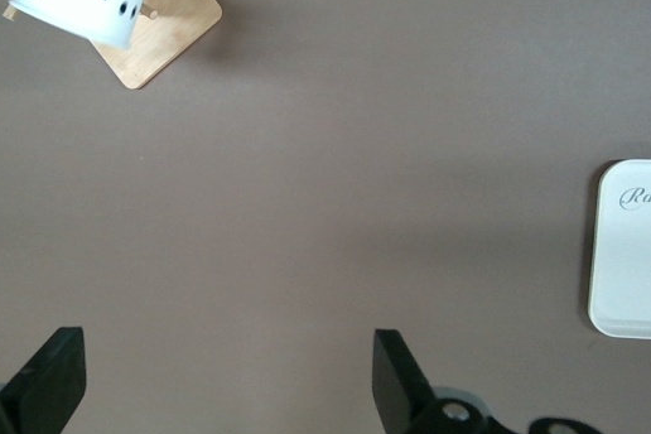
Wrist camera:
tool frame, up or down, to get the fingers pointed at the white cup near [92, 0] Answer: up
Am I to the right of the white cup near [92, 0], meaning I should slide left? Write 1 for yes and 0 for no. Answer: 1
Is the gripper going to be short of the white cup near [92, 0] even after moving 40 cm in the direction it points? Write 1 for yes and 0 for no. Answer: 0
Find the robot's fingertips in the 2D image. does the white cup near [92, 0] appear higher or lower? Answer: higher
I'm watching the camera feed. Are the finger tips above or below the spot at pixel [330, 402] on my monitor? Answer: above
